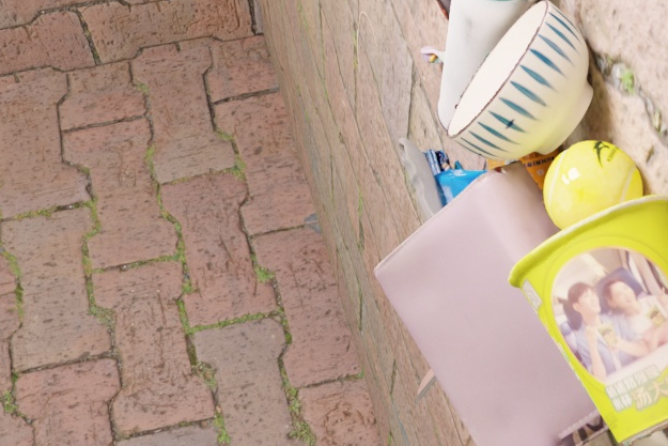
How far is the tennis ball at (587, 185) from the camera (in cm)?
64.5
